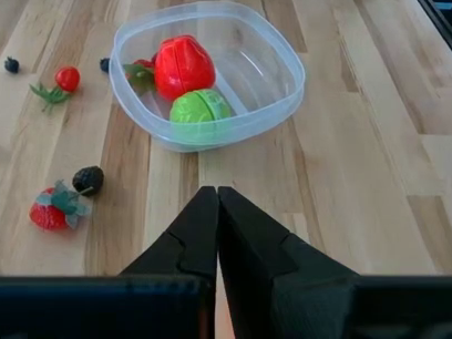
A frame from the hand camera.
(1) if the red fruit seen at (x=48, y=216) stays where it is, does the gripper have to go left to line up with it? Return a boolean.
Solution: True
(2) Versus the red fruit seen at (x=48, y=216), is the green ball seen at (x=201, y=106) further right or further left in the image?
Solution: right
(3) For moving the green ball to the red fruit seen at (x=48, y=216), state the direction in the image: up or down.
Solution: down
